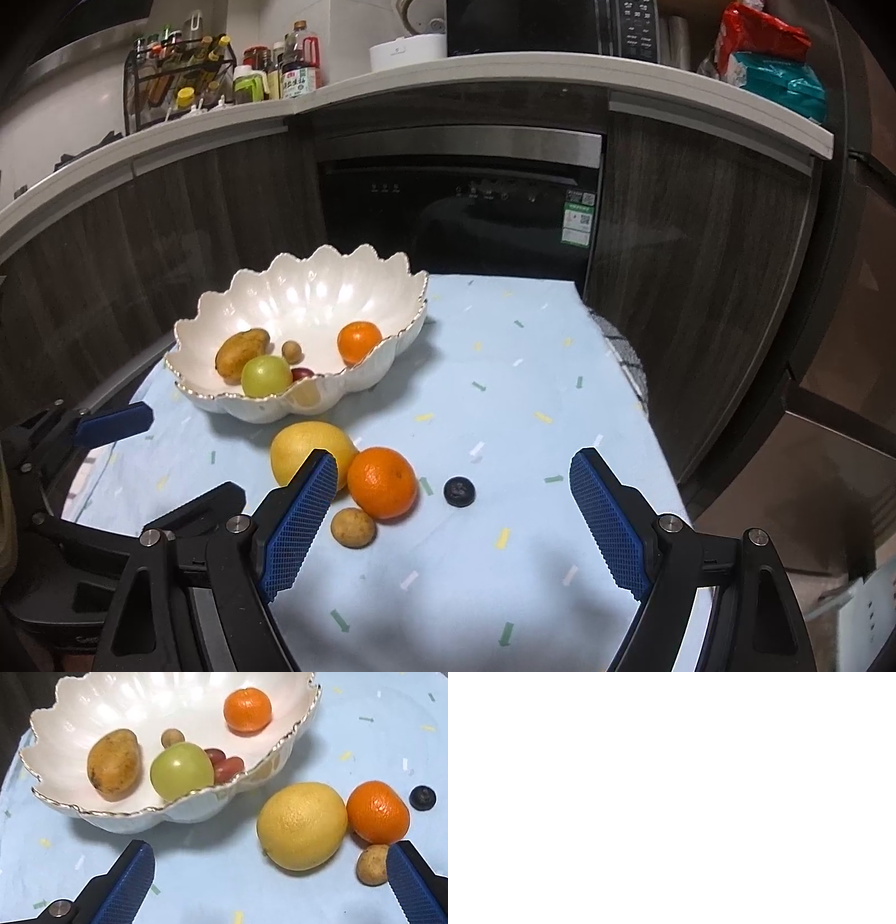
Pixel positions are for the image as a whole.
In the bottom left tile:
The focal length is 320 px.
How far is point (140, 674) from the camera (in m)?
0.352
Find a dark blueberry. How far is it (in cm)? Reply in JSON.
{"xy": [423, 797], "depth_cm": 22.4}
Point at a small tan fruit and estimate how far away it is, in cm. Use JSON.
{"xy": [371, 865], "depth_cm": 18.2}
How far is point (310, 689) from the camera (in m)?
0.254
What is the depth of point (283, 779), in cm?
26.7
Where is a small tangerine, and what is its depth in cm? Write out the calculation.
Pixel: (248, 710)
Edge pixels: (224, 716), (272, 706)
Size in pixels = √((272 - 224)² + (716 - 706)²) = 49 px
Real size ≈ 4.4 cm
Distance from the camera = focal length × real size / size in pixels = 320 × 4.4 / 49 = 28.7 cm
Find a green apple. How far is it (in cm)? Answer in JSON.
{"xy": [181, 769], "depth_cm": 21.7}
